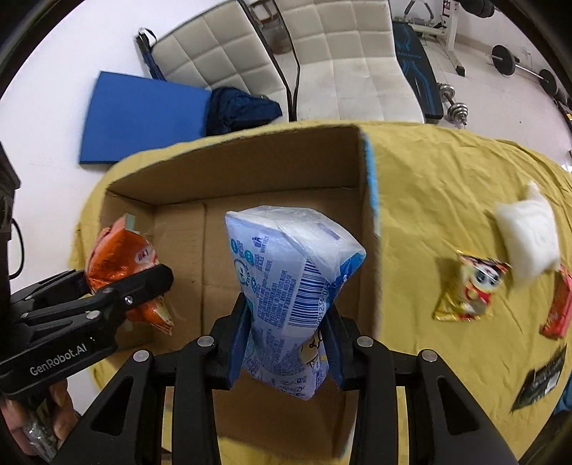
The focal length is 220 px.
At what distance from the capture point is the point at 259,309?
8.7 cm

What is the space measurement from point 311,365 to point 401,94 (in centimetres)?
78.2

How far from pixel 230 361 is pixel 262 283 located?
33 millimetres

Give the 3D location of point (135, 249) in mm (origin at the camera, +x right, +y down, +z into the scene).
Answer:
(-121, 5, 142)

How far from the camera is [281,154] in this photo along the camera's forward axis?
160 millimetres

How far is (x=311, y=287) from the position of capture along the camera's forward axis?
0.078 m

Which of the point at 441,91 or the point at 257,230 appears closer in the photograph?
the point at 257,230

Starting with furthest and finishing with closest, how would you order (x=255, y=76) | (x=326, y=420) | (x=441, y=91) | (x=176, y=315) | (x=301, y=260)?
(x=441, y=91) > (x=255, y=76) > (x=176, y=315) > (x=326, y=420) > (x=301, y=260)

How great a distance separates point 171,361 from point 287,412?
8.31 inches

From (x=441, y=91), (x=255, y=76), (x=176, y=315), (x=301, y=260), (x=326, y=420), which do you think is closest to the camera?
(x=301, y=260)

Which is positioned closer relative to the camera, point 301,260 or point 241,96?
point 301,260

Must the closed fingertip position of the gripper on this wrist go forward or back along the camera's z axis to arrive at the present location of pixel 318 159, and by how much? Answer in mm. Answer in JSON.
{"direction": "forward", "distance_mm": 31}

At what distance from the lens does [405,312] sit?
0.188 metres

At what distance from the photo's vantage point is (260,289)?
0.085 meters

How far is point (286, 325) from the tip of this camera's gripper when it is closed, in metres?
0.047

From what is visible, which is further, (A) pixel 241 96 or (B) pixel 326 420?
(A) pixel 241 96

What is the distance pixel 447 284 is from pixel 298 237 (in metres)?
0.196

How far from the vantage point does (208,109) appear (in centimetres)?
61.2

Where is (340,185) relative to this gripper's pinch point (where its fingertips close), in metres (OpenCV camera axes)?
(0.052, -0.094, 0.076)

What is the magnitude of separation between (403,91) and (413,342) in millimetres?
743

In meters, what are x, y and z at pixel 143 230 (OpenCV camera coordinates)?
(-0.215, -0.020, 0.272)

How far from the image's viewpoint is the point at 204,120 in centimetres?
61.2

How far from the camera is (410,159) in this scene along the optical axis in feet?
0.649

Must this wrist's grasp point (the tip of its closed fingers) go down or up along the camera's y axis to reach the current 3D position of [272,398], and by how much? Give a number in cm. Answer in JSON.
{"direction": "down", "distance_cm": 14.8}

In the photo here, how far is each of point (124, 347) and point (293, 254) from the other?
11.82 inches

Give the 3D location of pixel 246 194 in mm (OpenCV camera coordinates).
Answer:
(-48, -57, 244)

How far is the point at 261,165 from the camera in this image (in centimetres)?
17.9
